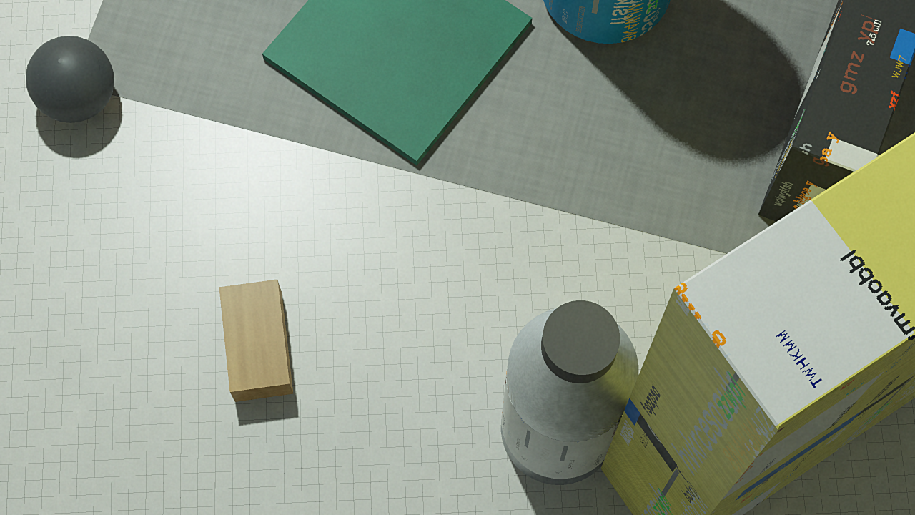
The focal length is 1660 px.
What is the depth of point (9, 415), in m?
0.791
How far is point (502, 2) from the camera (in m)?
0.855
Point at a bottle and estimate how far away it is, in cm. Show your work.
Location: (566, 392)
Endpoints: (506, 367), (622, 414)
Apparent size = sqrt((622 - 506)^2 + (414 - 367)^2) = 125 px
Physical size ≈ 5.1 cm
Depth = focal length * physical size / apparent size = 1660 * 5.1 / 125 = 67.7 cm
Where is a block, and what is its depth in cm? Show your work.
Location: (255, 340)
Endpoints: (248, 283), (262, 398)
Apparent size = sqrt((262 - 248)^2 + (398 - 283)^2) = 116 px
Physical size ≈ 5.5 cm
Depth = focal length * physical size / apparent size = 1660 * 5.5 / 116 = 78.7 cm
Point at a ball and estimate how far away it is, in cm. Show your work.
Location: (69, 79)
Endpoints: (38, 47), (101, 110)
Apparent size = sqrt((101 - 38)^2 + (110 - 47)^2) = 89 px
Physical size ≈ 4.2 cm
Depth = focal length * physical size / apparent size = 1660 * 4.2 / 89 = 78.3 cm
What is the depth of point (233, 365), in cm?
77.9
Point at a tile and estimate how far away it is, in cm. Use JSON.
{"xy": [397, 61], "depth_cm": 84.4}
